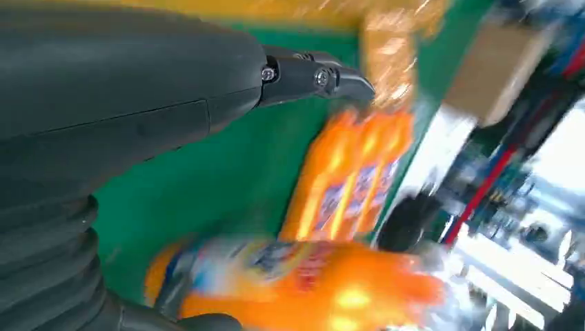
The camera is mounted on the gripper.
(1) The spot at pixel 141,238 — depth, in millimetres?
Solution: 314 millimetres
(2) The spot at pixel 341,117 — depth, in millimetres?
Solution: 452 millimetres
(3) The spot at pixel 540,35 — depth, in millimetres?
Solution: 649 millimetres
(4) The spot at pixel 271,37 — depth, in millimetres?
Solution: 306 millimetres
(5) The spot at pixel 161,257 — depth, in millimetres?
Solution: 344 millimetres
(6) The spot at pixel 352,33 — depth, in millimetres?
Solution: 394 millimetres
